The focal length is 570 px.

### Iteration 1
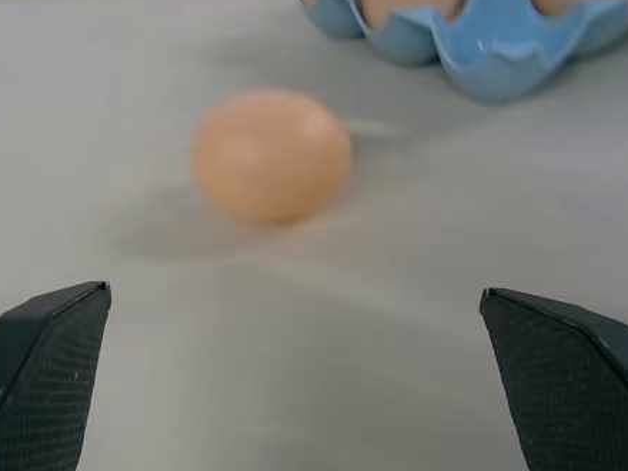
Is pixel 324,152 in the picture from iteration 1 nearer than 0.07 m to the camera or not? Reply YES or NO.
NO
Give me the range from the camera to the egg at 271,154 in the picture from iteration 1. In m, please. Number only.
0.164

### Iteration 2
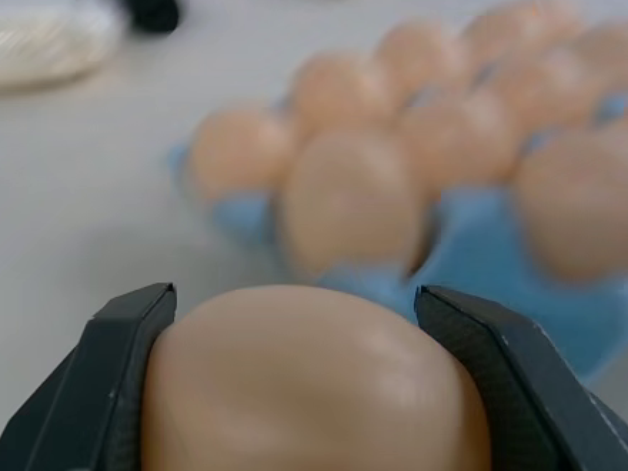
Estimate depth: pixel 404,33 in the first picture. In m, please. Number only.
0.231
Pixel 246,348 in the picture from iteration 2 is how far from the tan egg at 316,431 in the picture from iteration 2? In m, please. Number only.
0.014
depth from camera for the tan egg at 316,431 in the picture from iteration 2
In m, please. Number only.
0.065
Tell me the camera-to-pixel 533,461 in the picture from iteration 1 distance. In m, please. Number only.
0.085
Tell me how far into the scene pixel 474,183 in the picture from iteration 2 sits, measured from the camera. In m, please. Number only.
0.168
